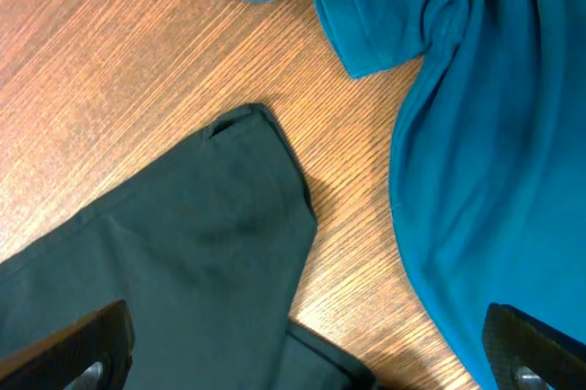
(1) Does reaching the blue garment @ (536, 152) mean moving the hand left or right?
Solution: Compared with the jaws, the blue garment @ (536, 152) is off to the right.
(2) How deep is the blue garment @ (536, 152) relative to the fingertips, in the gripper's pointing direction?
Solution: For the fingertips to be even with the blue garment @ (536, 152), the arm must advance 12.8 centimetres.
